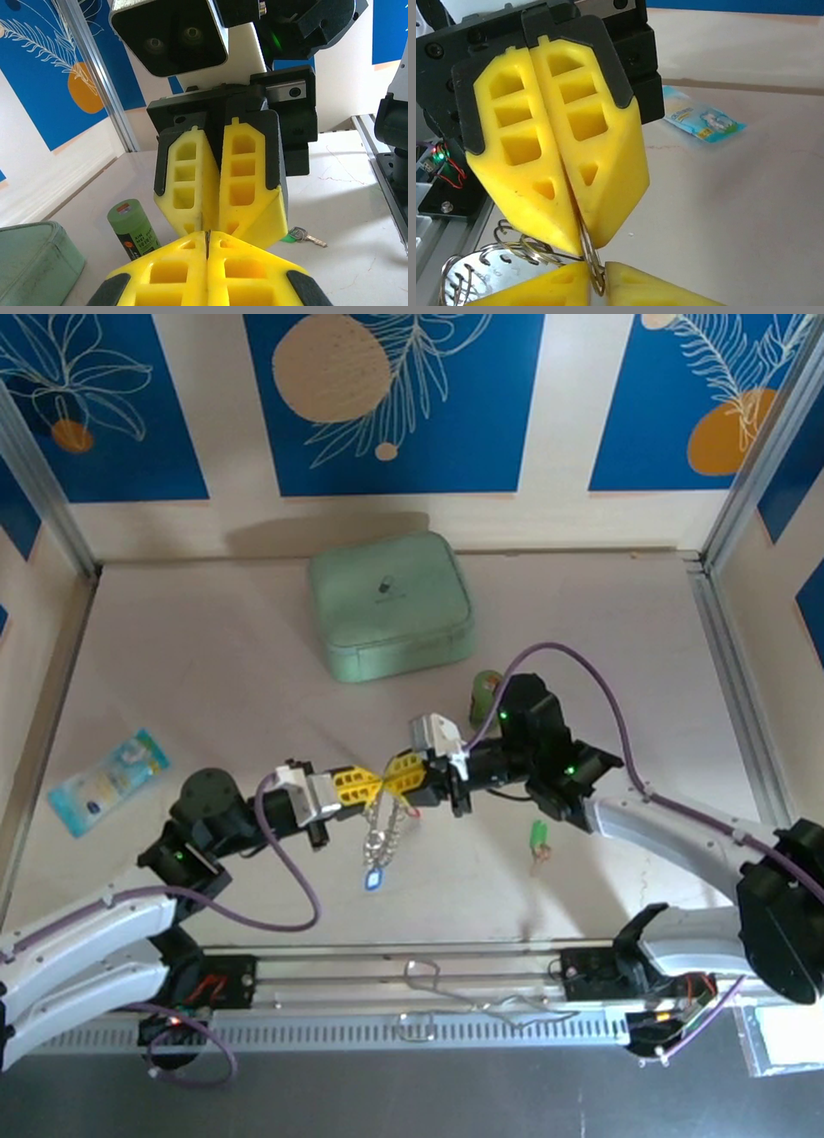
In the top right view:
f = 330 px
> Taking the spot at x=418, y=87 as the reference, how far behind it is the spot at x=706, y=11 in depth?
About 48.9 centimetres
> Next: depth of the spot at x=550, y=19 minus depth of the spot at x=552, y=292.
About 4.5 centimetres
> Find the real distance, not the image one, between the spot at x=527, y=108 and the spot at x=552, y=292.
About 5.3 centimetres
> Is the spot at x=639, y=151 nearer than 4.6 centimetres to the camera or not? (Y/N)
N
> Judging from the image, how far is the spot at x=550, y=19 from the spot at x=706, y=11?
About 56.5 centimetres
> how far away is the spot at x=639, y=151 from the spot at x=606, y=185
About 1.7 centimetres
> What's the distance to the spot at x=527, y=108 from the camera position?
About 9.8 centimetres
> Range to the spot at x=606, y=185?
About 8.5 centimetres
